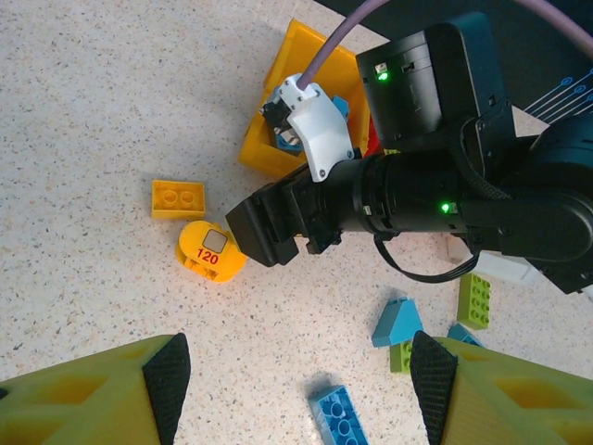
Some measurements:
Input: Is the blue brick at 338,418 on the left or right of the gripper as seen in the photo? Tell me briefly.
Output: Right, as far as I can tell.
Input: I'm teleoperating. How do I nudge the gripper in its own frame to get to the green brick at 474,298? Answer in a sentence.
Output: It's 0.215m right, 0.215m down and 0.290m forward in the gripper's frame.
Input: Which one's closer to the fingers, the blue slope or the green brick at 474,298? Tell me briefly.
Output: the blue slope
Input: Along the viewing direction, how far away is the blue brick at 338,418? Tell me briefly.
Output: Around 0.325m.
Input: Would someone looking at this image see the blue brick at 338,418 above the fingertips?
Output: No.
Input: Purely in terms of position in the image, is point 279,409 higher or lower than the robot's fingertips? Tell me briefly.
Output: Point 279,409 is lower in the image.
